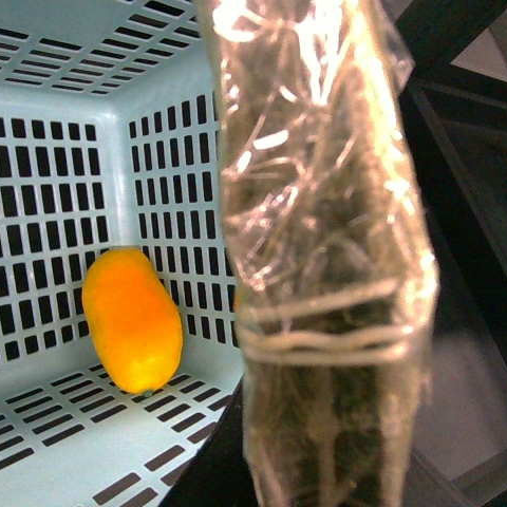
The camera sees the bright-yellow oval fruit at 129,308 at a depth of 28.9 centimeters.
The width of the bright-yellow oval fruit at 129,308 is 6.1 centimeters.
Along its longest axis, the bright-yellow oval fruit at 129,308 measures 10.9 centimeters.
